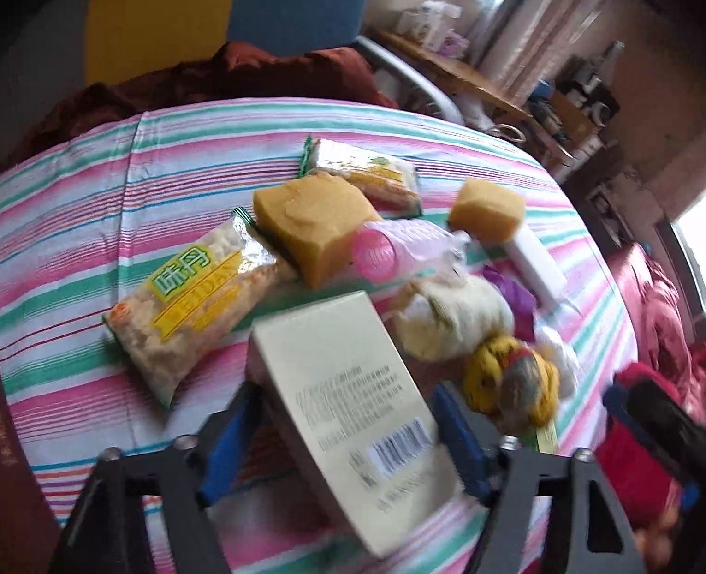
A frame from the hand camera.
Give me the range from the camera to the surface at (228,81). Use mm. roughly 374 millimetres
Compare the surface at (374,498) with the surface at (495,370): which one is closer to the camera? the surface at (374,498)
How much distance separates the camera from the surface at (288,457), in mm? roughly 121 millimetres
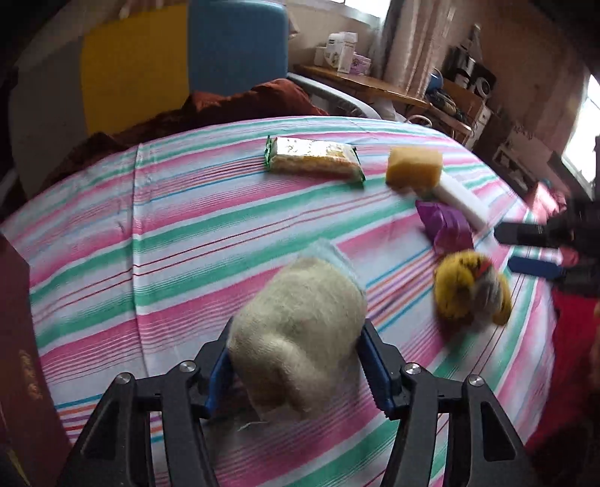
Give me the range from the camera to the surface at (192,123). Use mm. roughly 435 millimetres
Compare the surface at (245,375) with the surface at (361,151): which one is closer to the camera? the surface at (245,375)
How much distance separates the camera from the surface at (128,158), in mm? roughly 210 millimetres
